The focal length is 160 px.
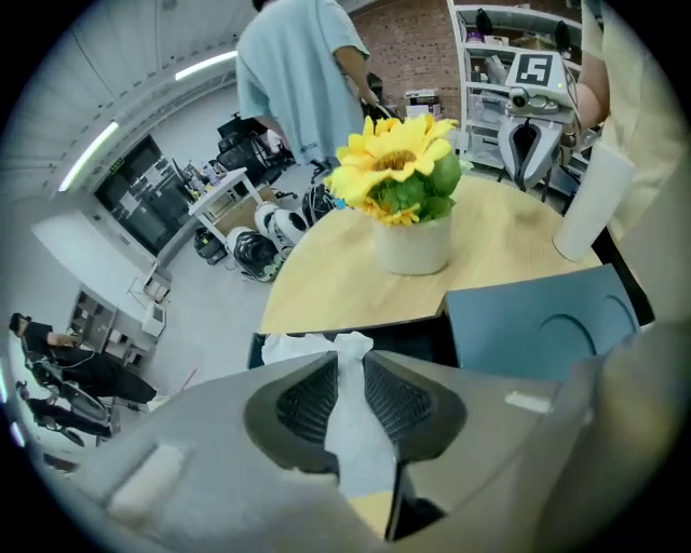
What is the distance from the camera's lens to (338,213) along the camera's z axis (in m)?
0.341

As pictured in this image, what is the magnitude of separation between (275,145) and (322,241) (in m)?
4.000

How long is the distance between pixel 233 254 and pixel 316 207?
2.463ft

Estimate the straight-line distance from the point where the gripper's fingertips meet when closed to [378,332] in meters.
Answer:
0.040

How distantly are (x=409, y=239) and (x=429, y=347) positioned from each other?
0.373ft

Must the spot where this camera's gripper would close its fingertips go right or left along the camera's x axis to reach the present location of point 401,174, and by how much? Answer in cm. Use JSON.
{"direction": "right", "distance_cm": 2.5}

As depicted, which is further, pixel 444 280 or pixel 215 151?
pixel 215 151

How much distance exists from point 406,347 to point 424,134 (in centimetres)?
19.1

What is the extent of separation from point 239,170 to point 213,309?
1.371 metres

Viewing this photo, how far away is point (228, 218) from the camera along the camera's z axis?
1.270 meters

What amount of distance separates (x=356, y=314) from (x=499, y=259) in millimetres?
214

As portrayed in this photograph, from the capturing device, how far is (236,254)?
3.599ft

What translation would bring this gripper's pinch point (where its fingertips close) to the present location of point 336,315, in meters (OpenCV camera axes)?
(-0.022, 0.005, 0.098)

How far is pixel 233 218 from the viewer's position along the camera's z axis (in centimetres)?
130.1

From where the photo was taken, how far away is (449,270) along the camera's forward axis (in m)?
0.196

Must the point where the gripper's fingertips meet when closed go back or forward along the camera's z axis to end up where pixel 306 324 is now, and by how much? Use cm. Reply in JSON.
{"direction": "forward", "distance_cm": 10.2}

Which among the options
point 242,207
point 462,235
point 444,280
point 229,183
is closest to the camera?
point 444,280

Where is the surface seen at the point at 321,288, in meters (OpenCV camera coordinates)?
(-0.039, 0.026, 0.240)

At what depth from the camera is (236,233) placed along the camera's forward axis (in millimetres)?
1208

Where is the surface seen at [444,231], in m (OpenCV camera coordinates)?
(0.104, -0.043, 0.158)

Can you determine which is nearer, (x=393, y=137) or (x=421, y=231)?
(x=393, y=137)

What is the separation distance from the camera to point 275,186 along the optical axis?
2.621 metres

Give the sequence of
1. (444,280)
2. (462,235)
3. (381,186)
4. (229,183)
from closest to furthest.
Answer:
(381,186), (444,280), (462,235), (229,183)

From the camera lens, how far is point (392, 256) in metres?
0.194

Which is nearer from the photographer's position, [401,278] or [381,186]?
[381,186]

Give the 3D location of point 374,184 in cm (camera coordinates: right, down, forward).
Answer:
(1.7, -5.7, 9.8)

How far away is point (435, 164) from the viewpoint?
13.9 centimetres
